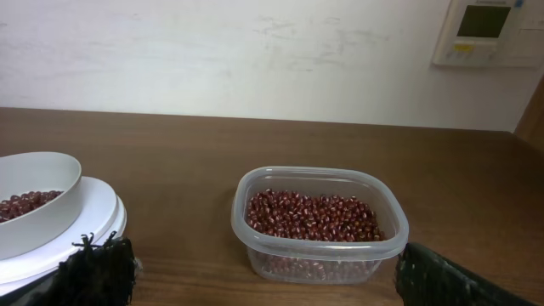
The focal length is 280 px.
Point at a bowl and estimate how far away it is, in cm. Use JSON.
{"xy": [286, 259], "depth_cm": 24.1}
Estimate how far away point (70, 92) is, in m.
0.598
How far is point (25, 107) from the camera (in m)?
0.616
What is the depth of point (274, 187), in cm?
31.6
